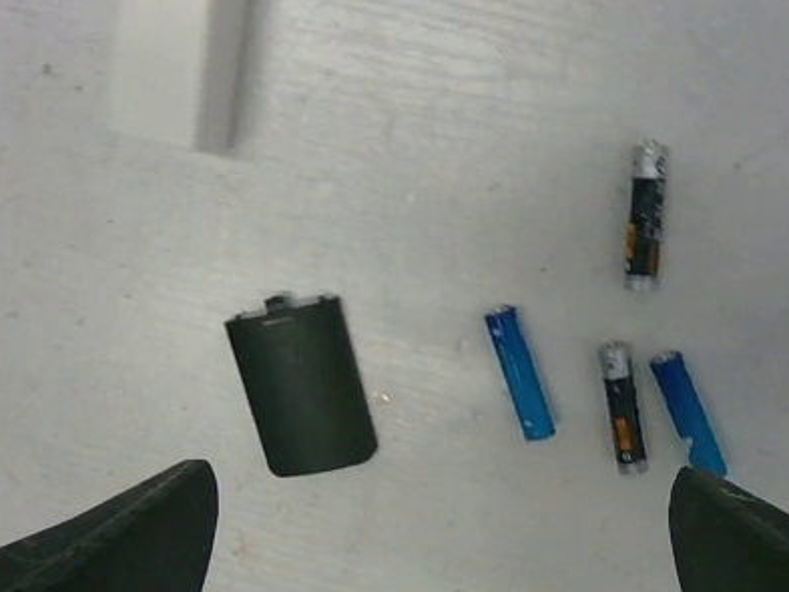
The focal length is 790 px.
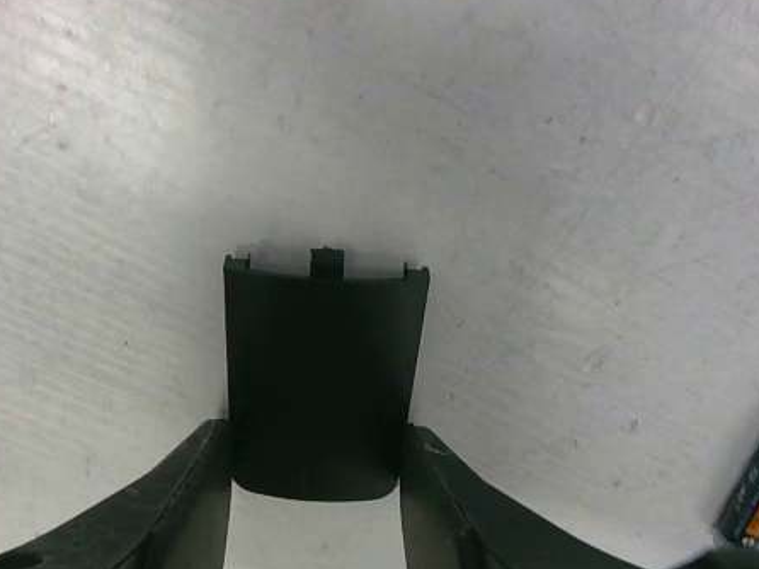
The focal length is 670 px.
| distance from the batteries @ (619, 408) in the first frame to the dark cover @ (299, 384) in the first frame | 4.0 inches |
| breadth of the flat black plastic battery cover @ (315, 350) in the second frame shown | 1.5 inches |
